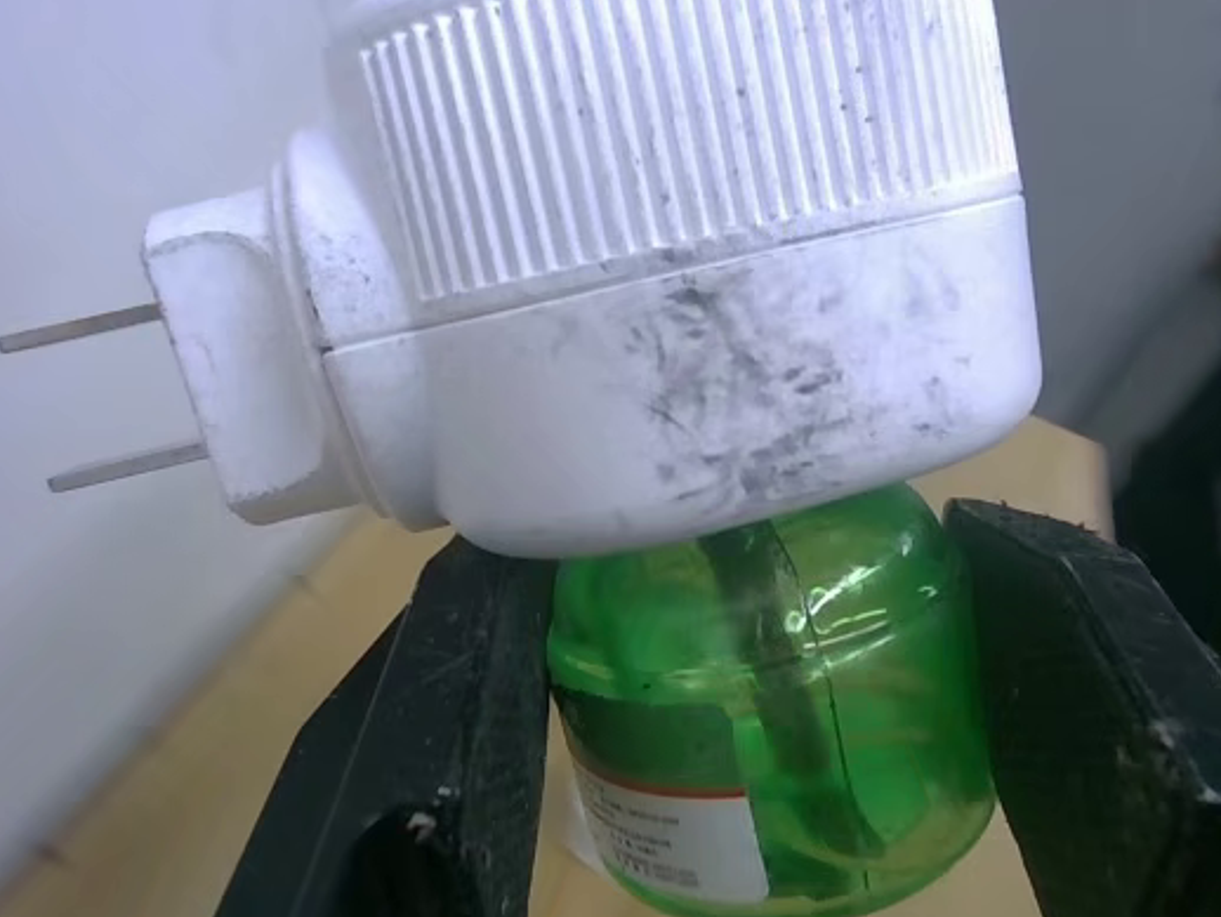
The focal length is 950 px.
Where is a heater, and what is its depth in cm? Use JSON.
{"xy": [658, 225], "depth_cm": 6.1}
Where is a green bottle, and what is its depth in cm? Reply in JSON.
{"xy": [762, 710], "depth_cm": 7.7}
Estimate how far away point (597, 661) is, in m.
0.079
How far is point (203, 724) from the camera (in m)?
0.258
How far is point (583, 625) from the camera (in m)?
0.080
